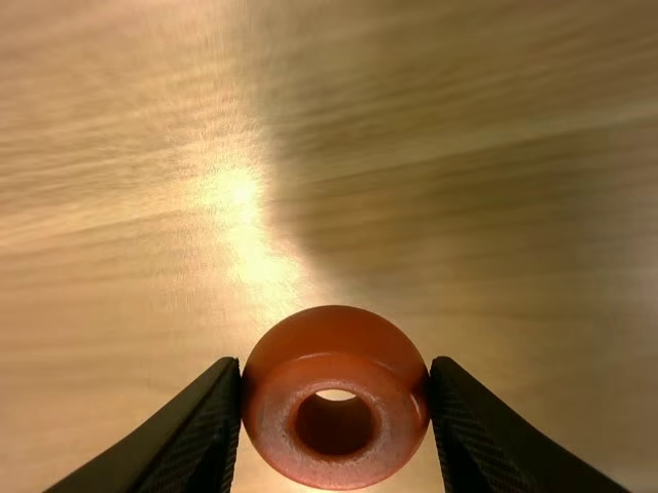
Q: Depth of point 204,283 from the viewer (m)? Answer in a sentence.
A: It's roughly 0.138 metres from the lens.
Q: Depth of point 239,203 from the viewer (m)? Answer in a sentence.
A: It's roughly 0.127 metres from the lens.
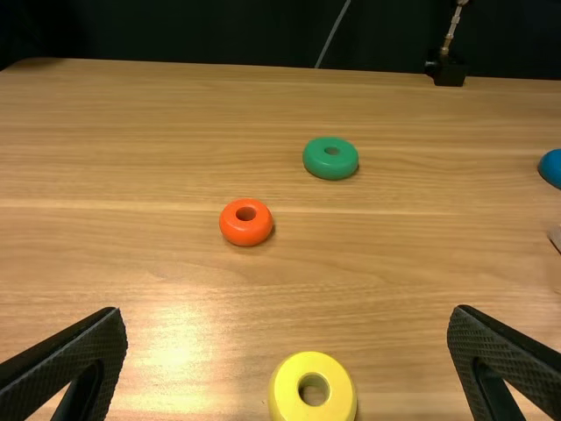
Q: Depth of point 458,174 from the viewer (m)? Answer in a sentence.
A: It's roughly 0.369 metres from the lens.
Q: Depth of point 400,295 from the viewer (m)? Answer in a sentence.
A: It's roughly 0.251 metres from the lens.
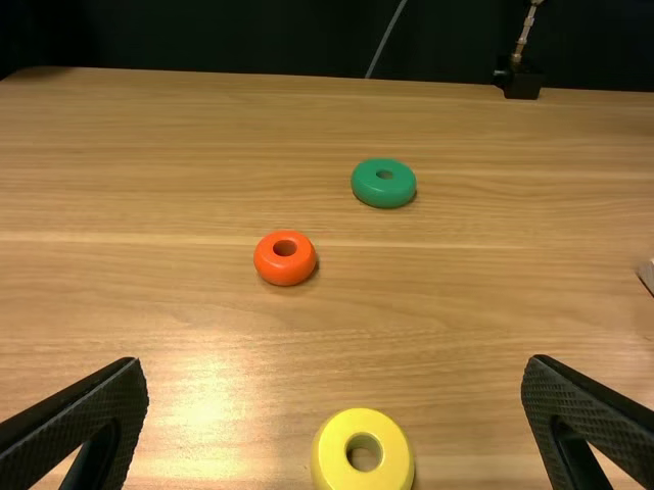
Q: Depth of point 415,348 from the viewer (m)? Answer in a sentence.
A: It's roughly 0.246 metres from the lens.
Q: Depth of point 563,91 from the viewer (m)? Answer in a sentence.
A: It's roughly 0.579 metres from the lens.
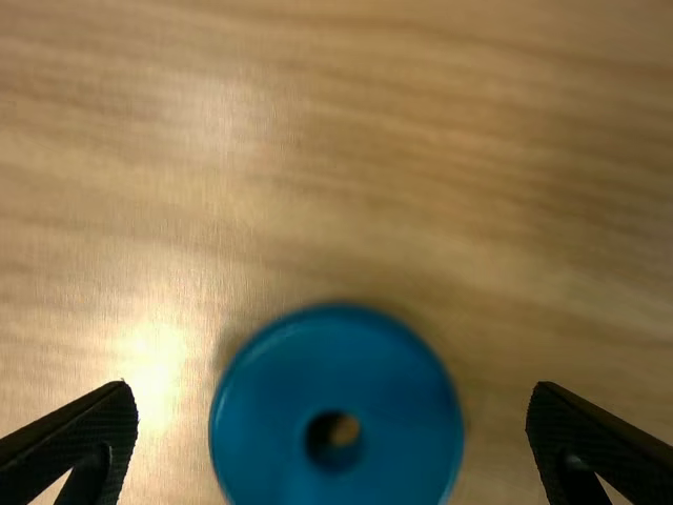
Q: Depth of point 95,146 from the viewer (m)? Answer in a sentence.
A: It's roughly 0.126 metres from the lens.
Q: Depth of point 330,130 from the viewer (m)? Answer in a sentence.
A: It's roughly 0.123 metres from the lens.
